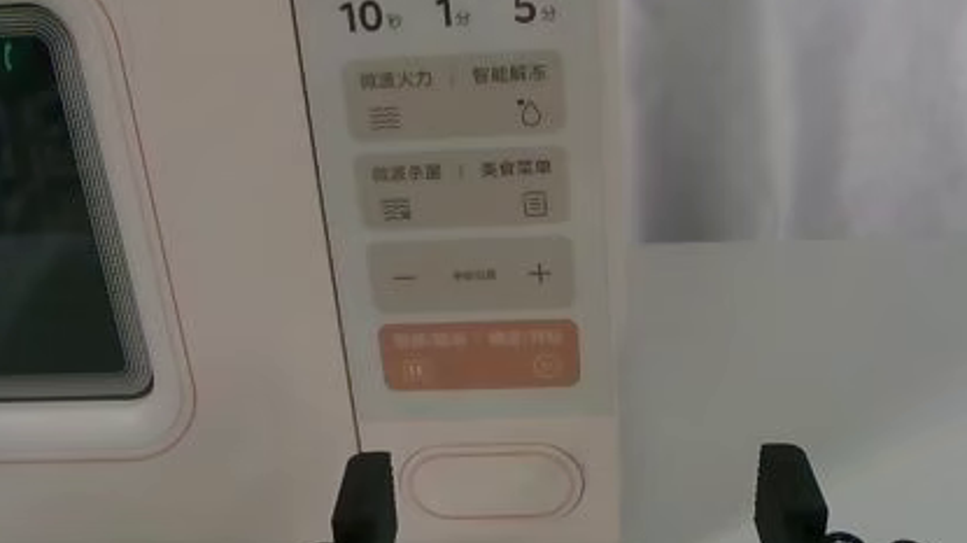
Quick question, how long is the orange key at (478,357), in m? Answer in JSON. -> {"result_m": 0.058}
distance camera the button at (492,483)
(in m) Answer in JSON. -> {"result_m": 0.288}
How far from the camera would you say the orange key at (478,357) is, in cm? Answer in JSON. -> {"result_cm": 27.2}
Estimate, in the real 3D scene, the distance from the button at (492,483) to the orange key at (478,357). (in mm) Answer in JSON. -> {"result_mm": 46}
